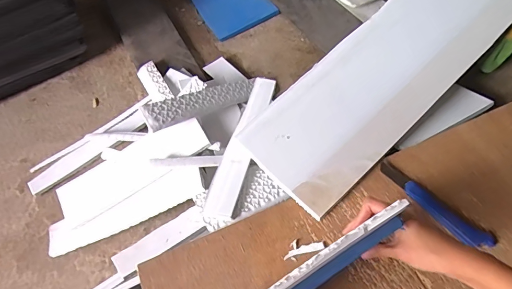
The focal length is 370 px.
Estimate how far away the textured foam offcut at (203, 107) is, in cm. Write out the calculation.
Edges: (144, 119), (253, 83)
Actual span ≈ 21.4 cm
Span in the image = sqrt((253 - 144)^2 + (119 - 83)^2) = 115 px
Distance from the camera = focal length * actual span / span in the image = 370 * 21.4 / 115 = 68.9 cm
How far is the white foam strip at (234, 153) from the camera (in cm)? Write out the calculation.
Edges: (263, 78), (214, 218)
Actual span ≈ 25.8 cm
Span in the image = sqrt((263 - 214)^2 + (218 - 78)^2) = 148 px
Distance from the camera = focal length * actual span / span in the image = 370 * 25.8 / 148 = 64.5 cm
